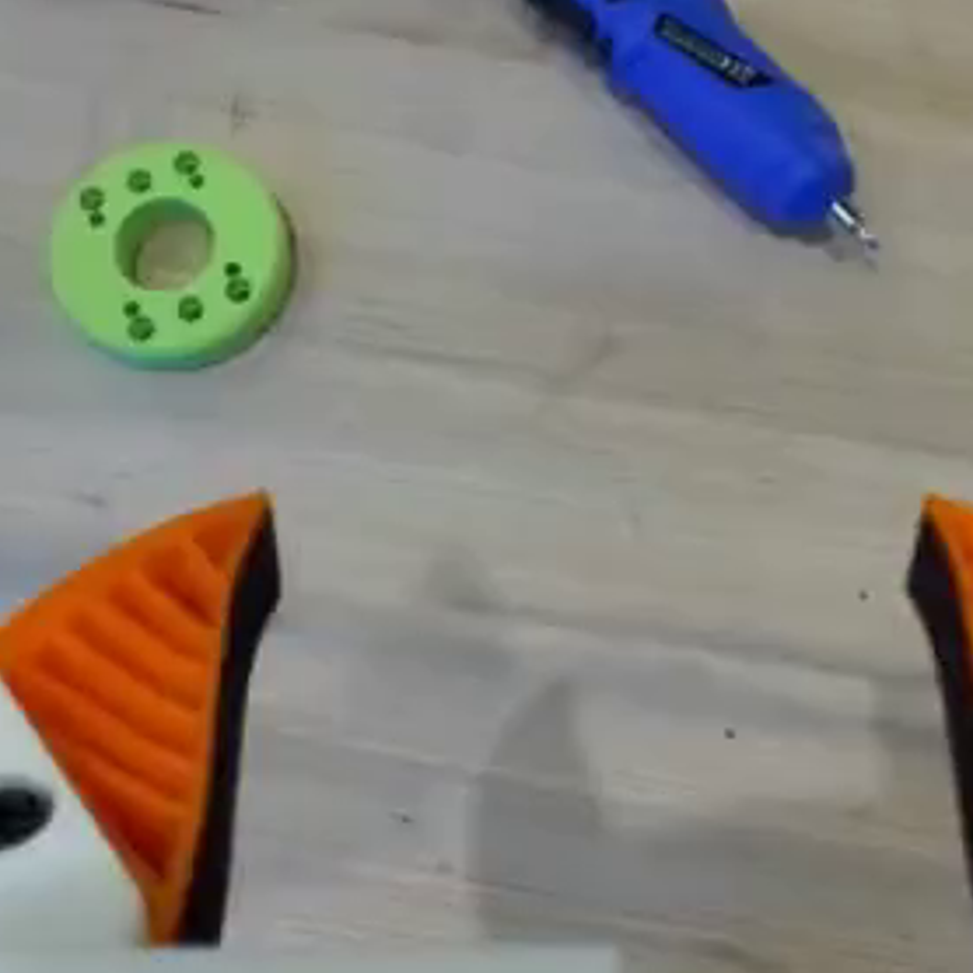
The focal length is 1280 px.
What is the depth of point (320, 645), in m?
0.474
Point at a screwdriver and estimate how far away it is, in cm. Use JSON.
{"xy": [652, 22], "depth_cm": 49.0}
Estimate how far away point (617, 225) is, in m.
0.515
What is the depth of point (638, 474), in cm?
49.1
